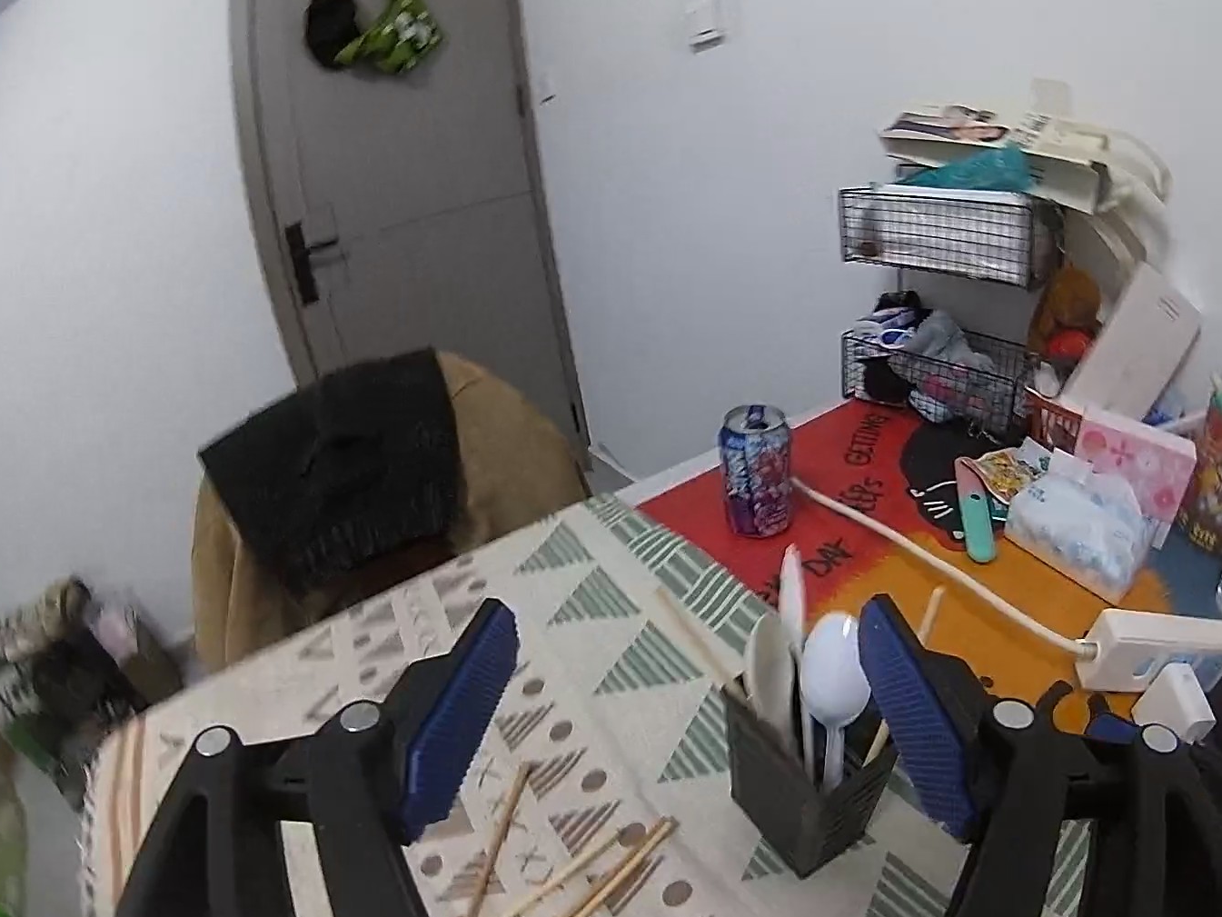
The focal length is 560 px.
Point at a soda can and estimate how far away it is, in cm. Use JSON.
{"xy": [759, 473], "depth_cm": 47.8}
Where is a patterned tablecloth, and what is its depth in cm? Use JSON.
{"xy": [595, 604], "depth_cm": 45.1}
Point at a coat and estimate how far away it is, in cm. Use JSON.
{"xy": [368, 495], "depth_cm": 51.3}
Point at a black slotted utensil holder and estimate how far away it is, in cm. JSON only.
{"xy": [799, 772], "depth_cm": 19.3}
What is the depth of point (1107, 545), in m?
0.370
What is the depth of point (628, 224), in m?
1.306
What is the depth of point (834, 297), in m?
0.906
